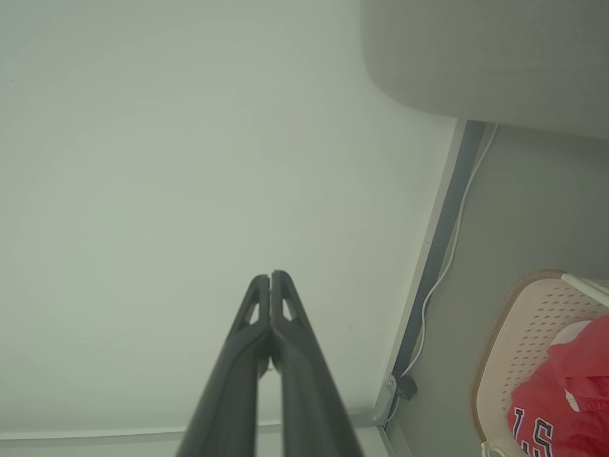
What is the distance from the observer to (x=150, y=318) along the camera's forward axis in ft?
2.39

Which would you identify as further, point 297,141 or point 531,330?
point 297,141

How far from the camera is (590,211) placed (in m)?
0.50

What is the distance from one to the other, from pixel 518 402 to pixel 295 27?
0.71 metres

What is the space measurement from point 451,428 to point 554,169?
643 mm

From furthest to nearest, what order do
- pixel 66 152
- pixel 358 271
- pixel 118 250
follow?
pixel 358 271 > pixel 118 250 > pixel 66 152

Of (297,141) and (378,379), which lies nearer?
(297,141)

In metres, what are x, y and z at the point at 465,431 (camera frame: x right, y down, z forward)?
(0.381, 0.478, 0.728)

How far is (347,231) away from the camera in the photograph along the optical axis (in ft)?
2.48

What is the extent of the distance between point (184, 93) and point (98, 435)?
1034 mm

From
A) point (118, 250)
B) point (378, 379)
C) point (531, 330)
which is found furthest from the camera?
point (378, 379)

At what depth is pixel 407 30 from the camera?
0.31 meters

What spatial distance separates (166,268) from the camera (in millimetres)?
686

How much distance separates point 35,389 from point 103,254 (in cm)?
49.8

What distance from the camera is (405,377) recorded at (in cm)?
96.6

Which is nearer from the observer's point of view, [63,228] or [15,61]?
[15,61]

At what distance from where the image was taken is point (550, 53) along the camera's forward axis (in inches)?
7.20

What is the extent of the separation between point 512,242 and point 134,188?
754mm

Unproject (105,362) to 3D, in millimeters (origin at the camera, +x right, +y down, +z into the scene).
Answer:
(-533, 359, 748)

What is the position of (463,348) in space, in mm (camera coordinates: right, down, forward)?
(376, 286, 757)

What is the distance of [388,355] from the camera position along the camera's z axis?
96.8 centimetres

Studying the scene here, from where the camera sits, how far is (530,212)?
0.61 m

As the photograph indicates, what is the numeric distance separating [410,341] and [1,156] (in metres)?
1.09
